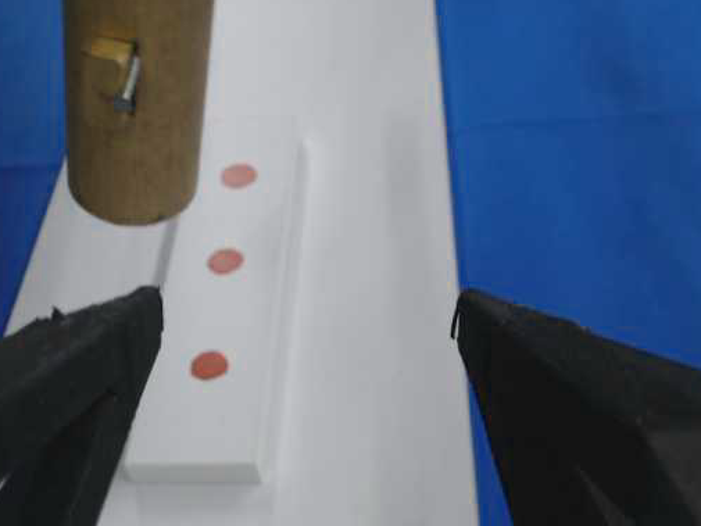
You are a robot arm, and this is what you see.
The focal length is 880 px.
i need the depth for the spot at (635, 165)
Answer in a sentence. The range from the camera to the spot at (635, 165) is 18.8 inches.
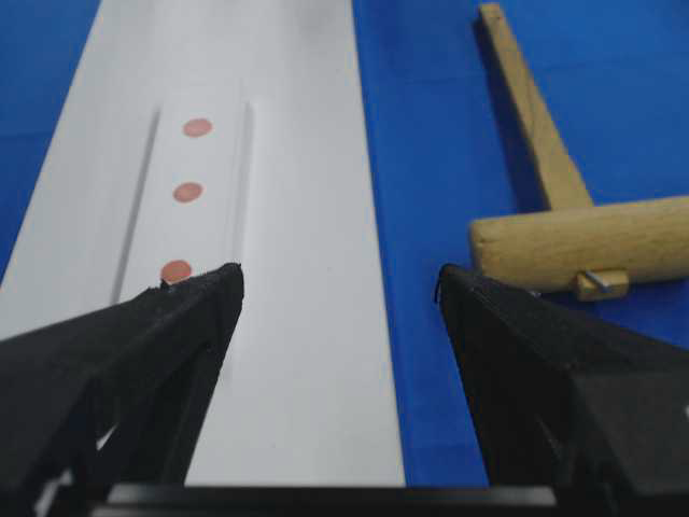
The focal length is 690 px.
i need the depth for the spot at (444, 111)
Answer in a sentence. The range from the camera to the spot at (444, 111) is 18.6 inches.
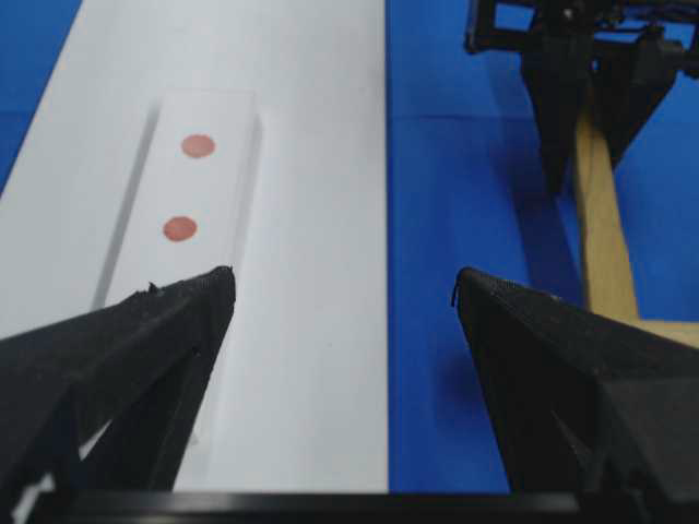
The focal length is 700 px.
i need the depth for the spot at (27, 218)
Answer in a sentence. The range from the camera to the spot at (27, 218) is 15.5 inches.
